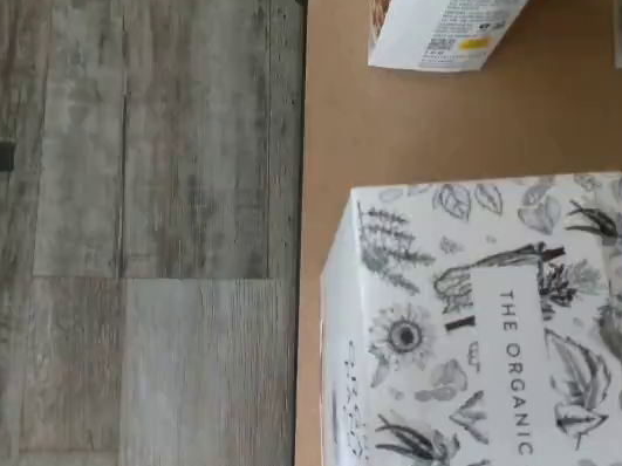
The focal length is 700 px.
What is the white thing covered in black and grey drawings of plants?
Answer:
A printed cardboard box
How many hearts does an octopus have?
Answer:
Three hearts
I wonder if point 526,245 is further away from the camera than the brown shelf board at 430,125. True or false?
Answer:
False.
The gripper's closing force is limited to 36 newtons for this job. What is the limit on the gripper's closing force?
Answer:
36 newtons
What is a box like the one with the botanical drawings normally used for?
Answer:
It is used to hold and protect a product.
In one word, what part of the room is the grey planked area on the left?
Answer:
Floor
